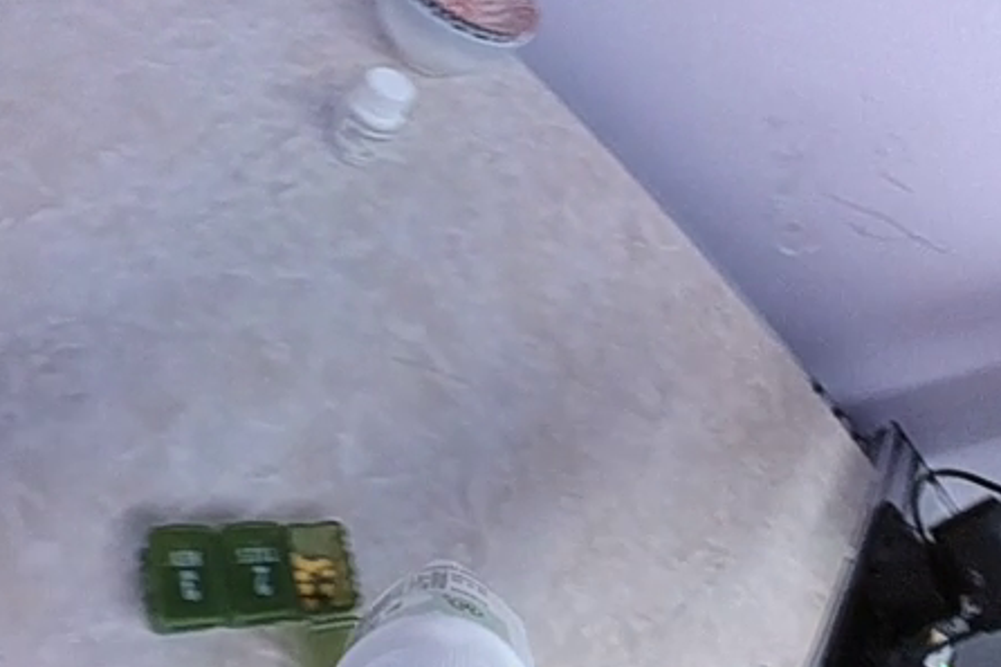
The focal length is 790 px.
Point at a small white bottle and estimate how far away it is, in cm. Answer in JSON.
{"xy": [380, 99], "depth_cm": 45.1}
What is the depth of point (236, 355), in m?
0.379
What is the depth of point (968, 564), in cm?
41.5
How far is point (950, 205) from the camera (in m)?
0.552
